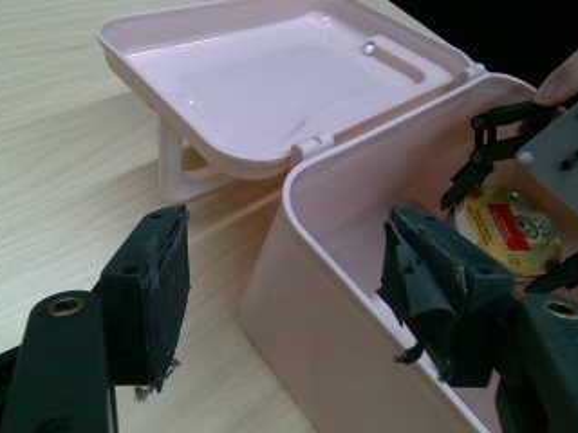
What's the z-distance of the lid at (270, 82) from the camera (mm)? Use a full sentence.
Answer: The distance between the lens and the lid at (270, 82) is 264 millimetres.
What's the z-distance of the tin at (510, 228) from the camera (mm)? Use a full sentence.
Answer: The distance between the lens and the tin at (510, 228) is 270 millimetres.
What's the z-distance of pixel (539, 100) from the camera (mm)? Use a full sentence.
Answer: The distance between the lens and pixel (539, 100) is 235 millimetres.
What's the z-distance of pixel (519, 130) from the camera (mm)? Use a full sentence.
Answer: The distance between the lens and pixel (519, 130) is 257 millimetres.
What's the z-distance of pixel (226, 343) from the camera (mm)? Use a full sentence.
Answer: The distance between the lens and pixel (226, 343) is 243 millimetres.
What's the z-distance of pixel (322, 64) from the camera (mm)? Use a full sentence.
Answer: The distance between the lens and pixel (322, 64) is 295 millimetres.
